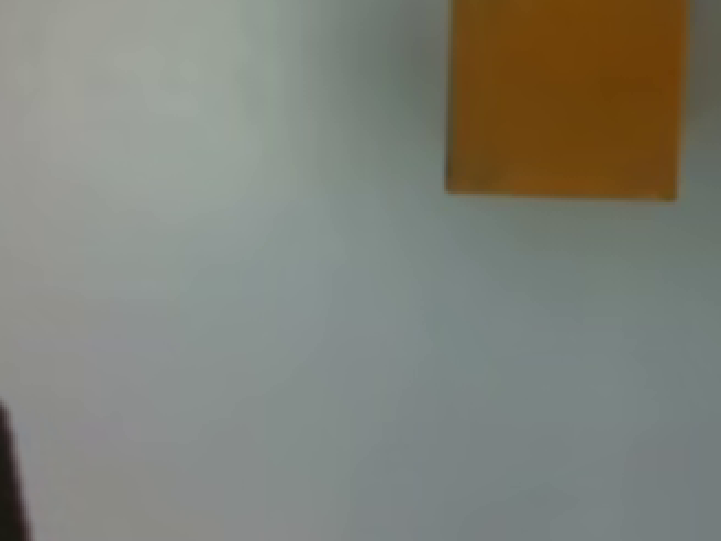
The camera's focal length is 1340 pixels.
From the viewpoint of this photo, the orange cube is 9 inches away.
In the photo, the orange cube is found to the right of the gripper.
